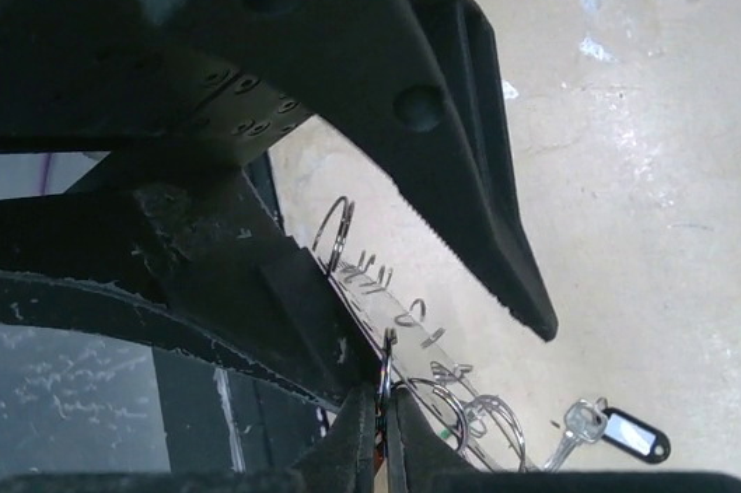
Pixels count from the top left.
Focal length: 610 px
What side-to-side motion aligns the claw with the small key at pixel (583, 416)? (in cm) Reply in plain English.
Answer: The side offset from the fingertips to the small key at pixel (583, 416) works out to 12.6 centimetres right.
Sideways move to line up with the black-tagged key at pixel (629, 434), please. (in cm) Reply in plain English.
Answer: The off-center distance of the black-tagged key at pixel (629, 434) from the gripper centerline is 15.4 centimetres right.
